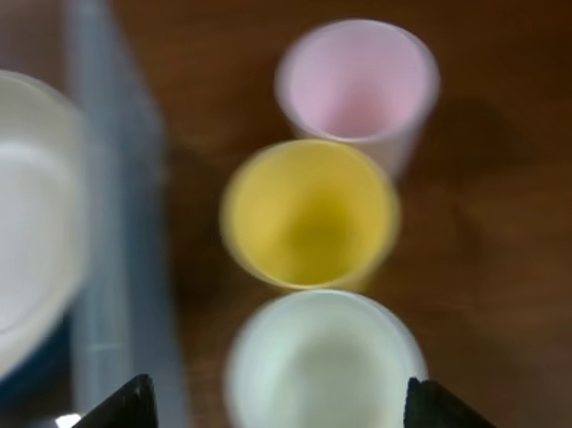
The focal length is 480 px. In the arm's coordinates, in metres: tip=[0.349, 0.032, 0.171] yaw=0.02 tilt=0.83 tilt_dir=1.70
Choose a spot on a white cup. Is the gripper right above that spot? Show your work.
White cup: pixel (324, 358)
Spot straight below the gripper: (334, 415)
Offset right in the picture ≈ -0.004 m
Offset up in the picture ≈ 0.030 m
Picture right, in the arm's axes = (cos(yaw), sin(yaw)) = (cos(0.02), sin(0.02)) = (1.000, 0.020)
Picture up, in the arm's axes = (-sin(yaw), cos(yaw)) = (-0.020, 1.000)
Move = offset right · picture right + offset up · picture up = -0.004 · (1.000, 0.020) + 0.030 · (-0.020, 1.000) = (-0.005, 0.030) m
New position = tip + move = (0.349, 0.032) + (-0.005, 0.030) = (0.344, 0.062) m
Distance to move = √((-0.005)² + 0.030²) = 0.030 m
Lined up (within 0.02 m)? 0.030 ≥ 0.02, so no
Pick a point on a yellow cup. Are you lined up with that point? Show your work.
Yellow cup: pixel (308, 213)
Spot straight below the gripper: (334, 415)
Offset right in the picture ≈ -0.012 m
Offset up in the picture ≈ 0.114 m
Picture right, in the arm's axes = (cos(yaw), sin(yaw)) = (cos(0.02), sin(0.02)) = (1.000, 0.020)
Picture up, in the arm's axes = (-sin(yaw), cos(yaw)) = (-0.020, 1.000)
Move = offset right · picture right + offset up · picture up = -0.012 · (1.000, 0.020) + 0.114 · (-0.020, 1.000) = (-0.014, 0.114) m
New position = tip + move = (0.349, 0.032) + (-0.014, 0.114) = (0.335, 0.146) m
Distance to move = √((-0.014)² + 0.114²) = 0.115 m
Lined up (within 0.02 m)? 0.115 ≥ 0.02, so no
